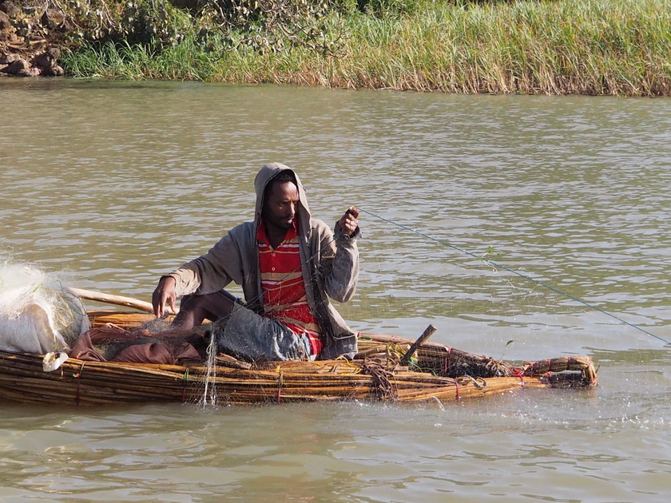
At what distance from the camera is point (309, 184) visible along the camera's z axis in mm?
11495

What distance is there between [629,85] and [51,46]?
37.0 feet

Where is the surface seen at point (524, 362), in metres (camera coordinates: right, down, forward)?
(0.83, 0.49, 6.35)

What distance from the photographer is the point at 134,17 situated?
80.0ft

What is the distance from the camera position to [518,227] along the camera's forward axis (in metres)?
9.73

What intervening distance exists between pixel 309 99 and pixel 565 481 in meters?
14.8

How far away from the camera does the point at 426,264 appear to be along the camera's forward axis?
859cm

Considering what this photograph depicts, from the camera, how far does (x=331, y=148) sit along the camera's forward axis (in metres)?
13.8

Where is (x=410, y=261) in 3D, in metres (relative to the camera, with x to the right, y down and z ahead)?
(0.45, 0.06, 8.68)

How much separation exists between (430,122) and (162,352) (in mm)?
10998

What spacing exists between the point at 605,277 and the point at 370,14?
59.1 ft

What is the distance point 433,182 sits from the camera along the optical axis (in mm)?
11726

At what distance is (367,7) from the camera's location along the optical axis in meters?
28.7

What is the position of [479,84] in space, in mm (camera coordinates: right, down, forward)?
(2026, -2375, 20002)

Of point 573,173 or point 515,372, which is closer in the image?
point 515,372

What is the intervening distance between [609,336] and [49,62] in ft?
63.7

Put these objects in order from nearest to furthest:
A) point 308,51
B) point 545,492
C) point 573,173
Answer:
1. point 545,492
2. point 573,173
3. point 308,51

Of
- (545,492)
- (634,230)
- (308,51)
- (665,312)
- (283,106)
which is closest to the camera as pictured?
(545,492)

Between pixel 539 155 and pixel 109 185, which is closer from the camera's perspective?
pixel 109 185

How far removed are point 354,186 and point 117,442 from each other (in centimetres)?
647

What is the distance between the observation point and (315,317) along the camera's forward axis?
5947 mm

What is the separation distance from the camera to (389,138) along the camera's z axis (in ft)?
48.2

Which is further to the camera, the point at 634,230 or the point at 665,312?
the point at 634,230
